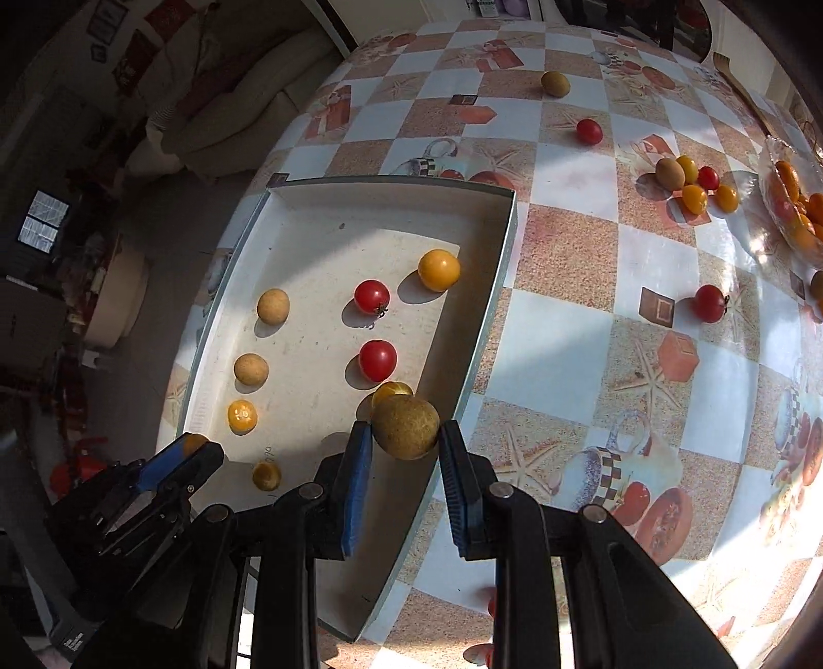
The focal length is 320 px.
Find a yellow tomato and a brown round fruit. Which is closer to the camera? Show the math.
Yellow tomato: pixel (438, 268), depth ≈ 17.6 cm
Brown round fruit: pixel (404, 421), depth ≈ 11.4 cm
Compare the depths: 11.4 < 17.6
Closer: brown round fruit
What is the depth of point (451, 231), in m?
0.201
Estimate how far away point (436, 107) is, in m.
0.237
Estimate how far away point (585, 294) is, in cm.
16.3
